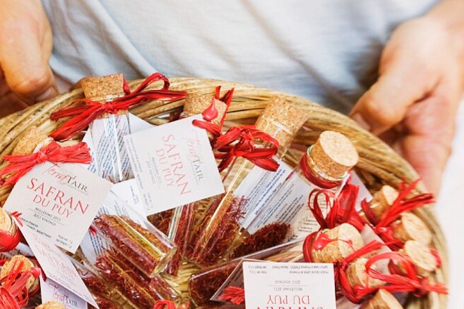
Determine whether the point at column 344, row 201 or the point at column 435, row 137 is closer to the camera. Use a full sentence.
The nearer to the camera, of the point at column 344, row 201 and the point at column 435, row 137, is the point at column 344, row 201.
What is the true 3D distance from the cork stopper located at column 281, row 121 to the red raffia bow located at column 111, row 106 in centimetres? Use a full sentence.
Going straight from the cork stopper located at column 281, row 121 to the red raffia bow located at column 111, row 106 covers 10.1 centimeters.
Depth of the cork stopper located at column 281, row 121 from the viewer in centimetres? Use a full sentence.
The cork stopper located at column 281, row 121 appears at a camera distance of 48.5 centimeters.
